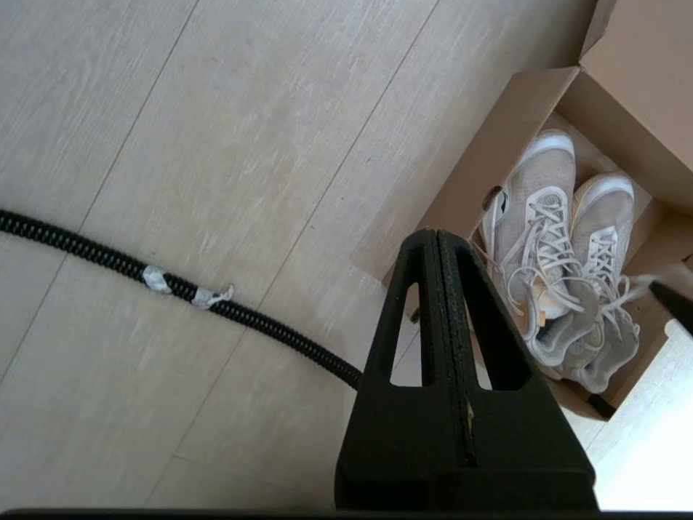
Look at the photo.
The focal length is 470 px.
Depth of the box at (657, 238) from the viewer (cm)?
Depth: 63.7 cm.
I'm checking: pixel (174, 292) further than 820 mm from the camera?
no
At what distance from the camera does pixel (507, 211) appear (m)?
I'd say 0.553 m.
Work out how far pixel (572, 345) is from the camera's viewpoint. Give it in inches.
It's 21.7 in away.
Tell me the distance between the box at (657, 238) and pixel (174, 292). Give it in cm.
roughly 64.2 cm
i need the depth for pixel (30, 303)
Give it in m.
Close to 0.543 m.
